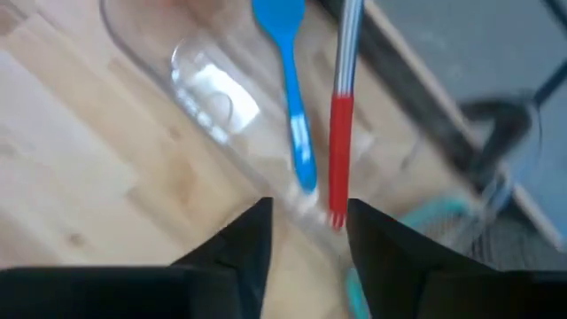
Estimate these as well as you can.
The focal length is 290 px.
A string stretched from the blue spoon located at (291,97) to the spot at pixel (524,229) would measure 26.5 cm.
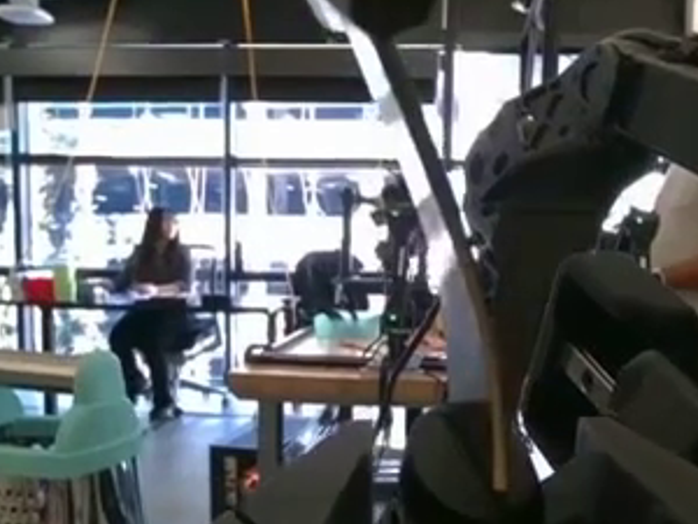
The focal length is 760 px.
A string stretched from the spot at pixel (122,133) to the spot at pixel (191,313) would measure 115.6 cm.
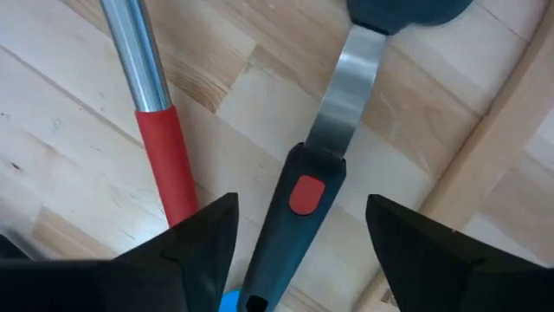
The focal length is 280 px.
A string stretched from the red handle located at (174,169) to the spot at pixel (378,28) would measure 11.8 cm.
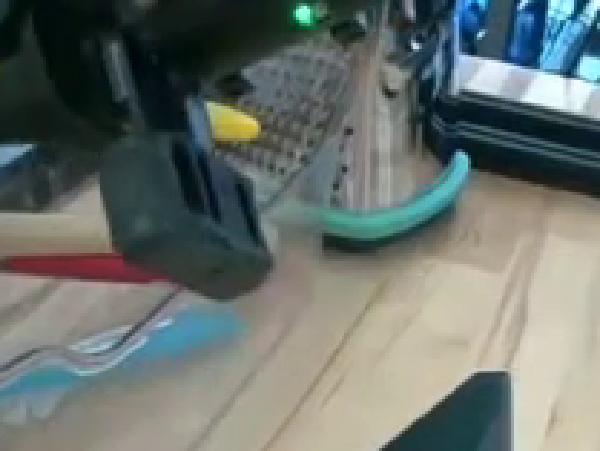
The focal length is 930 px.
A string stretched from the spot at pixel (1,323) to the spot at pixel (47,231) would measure 6.9 cm.
